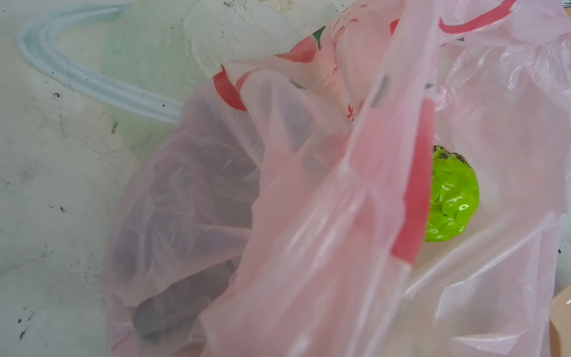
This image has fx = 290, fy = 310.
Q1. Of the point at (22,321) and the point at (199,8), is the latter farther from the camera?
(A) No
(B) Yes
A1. B

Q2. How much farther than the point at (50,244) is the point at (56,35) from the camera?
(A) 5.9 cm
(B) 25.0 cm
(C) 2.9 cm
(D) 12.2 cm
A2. C

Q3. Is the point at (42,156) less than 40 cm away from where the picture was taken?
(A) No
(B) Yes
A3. B

